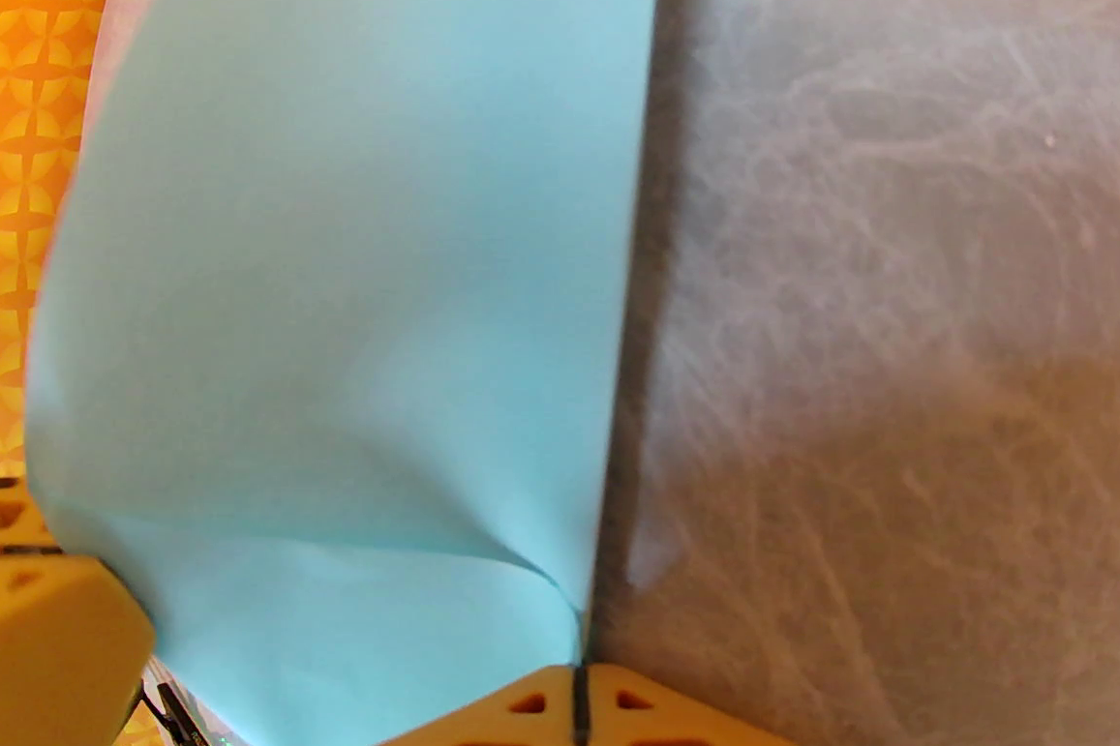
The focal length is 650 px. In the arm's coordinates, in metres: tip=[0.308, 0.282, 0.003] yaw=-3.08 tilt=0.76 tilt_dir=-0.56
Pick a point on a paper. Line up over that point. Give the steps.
Paper: pixel (324, 349)
Going straight down, the gripper lands at: (587, 662)
Error right in the image ≈ -0.049 m
Error up in the image ≈ 0.047 m
Image right, in the arm's axes = (cos(yaw), sin(yaw)) = (cos(-3.08), sin(-3.08)) = (-0.998, -0.062)
Image up, in the arm's axes = (-sin(yaw), cos(yaw)) = (0.062, -0.998)
Move = error right * image right + error up * image up = -0.049 * (-0.998, -0.062) + 0.047 * (0.062, -0.998) = (0.052, -0.044) m
Target = tip + move = (0.308, 0.282) + (0.052, -0.044) = (0.360, 0.238) m
Distance to move = sqrt(0.052^2 + (-0.044)^2) = 0.068 m
Lined up before moving (within 0.02 m)? 0.068 >= 0.02, so no
